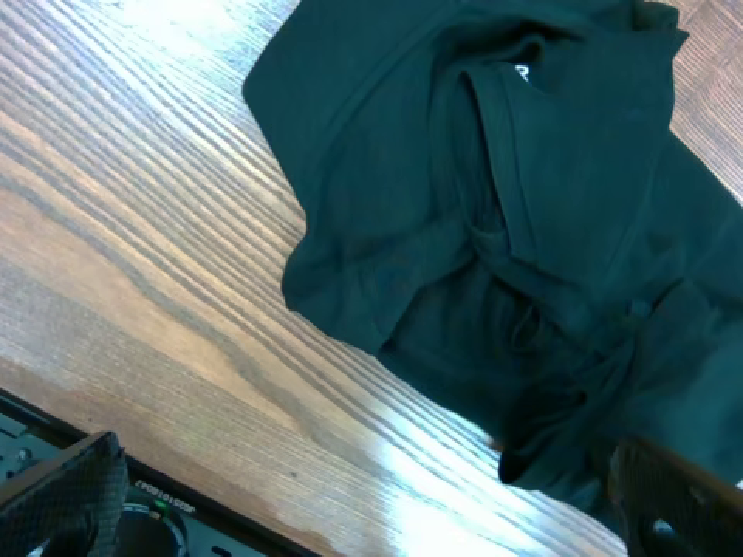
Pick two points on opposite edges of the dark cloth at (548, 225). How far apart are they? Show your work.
True size ≈ 24.9 cm
Endpoints: (331, 335), (692, 154)
Size in pixels = sqrt((692 - 331)^2 + (335 - 154)^2) = 404 px
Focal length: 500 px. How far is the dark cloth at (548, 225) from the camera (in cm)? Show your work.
Depth = focal length * true size / size in pixels = 500 * 24.9 / 404 = 30.8 cm
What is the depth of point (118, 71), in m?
0.278
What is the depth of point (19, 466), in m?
0.320
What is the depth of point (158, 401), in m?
0.342
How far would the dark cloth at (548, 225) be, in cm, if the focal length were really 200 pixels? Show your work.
Depth = focal length * true size / size in pixels = 200 * 24.9 / 404 = 12.3 cm
